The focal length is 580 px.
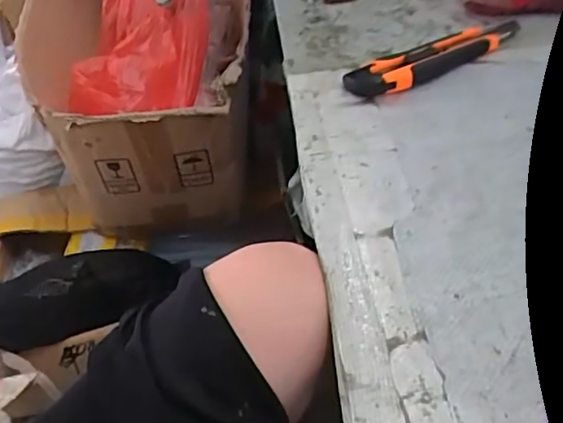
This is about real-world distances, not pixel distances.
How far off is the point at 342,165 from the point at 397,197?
0.05 m

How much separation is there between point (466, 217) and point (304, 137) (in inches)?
5.21

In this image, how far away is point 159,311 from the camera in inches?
14.11

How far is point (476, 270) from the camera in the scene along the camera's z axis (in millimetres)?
350

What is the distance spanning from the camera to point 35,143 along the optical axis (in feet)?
2.72

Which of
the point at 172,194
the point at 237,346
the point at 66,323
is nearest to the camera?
the point at 237,346

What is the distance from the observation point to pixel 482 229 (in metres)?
0.37

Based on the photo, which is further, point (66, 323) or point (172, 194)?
point (66, 323)

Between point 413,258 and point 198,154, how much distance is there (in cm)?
38.6

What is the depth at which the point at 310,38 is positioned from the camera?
541 mm

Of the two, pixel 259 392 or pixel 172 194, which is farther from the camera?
pixel 172 194

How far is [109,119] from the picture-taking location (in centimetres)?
62.6

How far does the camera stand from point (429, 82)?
0.48 m

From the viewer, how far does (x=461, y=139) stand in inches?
16.89

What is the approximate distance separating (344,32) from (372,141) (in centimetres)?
16.7

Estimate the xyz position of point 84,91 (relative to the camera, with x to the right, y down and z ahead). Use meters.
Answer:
(-0.224, -0.136, 0.663)

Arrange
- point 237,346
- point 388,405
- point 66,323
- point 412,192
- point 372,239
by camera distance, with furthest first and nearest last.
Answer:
1. point 66,323
2. point 412,192
3. point 372,239
4. point 237,346
5. point 388,405

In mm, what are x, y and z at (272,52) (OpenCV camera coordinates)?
(-13, -215, 789)

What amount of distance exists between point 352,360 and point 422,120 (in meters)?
0.22

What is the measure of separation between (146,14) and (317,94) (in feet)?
1.31

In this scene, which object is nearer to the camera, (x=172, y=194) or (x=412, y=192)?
(x=412, y=192)

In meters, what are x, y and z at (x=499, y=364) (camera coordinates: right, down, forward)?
(0.115, 0.080, 0.308)

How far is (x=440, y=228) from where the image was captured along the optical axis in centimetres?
37.6
